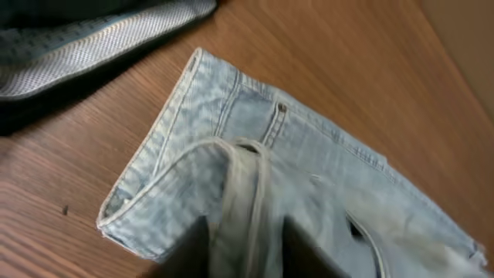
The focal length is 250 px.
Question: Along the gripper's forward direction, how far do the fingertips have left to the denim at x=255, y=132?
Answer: Approximately 0.143 m.

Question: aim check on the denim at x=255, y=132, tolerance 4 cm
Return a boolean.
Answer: True

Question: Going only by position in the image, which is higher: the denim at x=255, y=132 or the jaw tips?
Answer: The denim at x=255, y=132.

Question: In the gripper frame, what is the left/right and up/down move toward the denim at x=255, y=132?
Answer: 0.008 m right, 0.025 m down.

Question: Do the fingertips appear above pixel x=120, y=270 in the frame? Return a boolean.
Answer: True.

